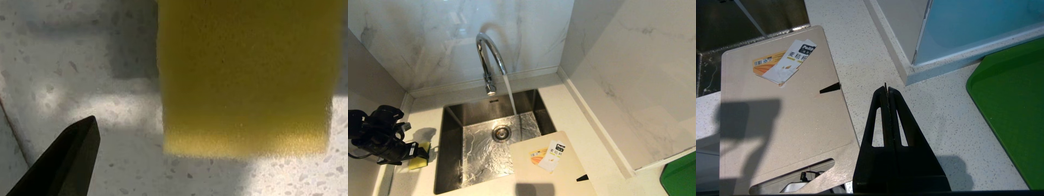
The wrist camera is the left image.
Operator: Judging from the image, how far is the sponge at 245,45 from the spot at 42,88?
(A) 3.4 inches
(B) 1.7 inches
Robot: A
Operator: Judging from the image, how far is the spot at 235,189 from the spot at 337,148?
(A) 3.6 inches
(B) 1.1 inches
(C) 2.0 inches
Robot: C
Operator: Judging from the image, how far is the spot at 250,89 from the spot at 68,33?
(A) 1.3 inches
(B) 0.7 inches
(C) 0.3 inches
(D) 2.7 inches
Robot: D
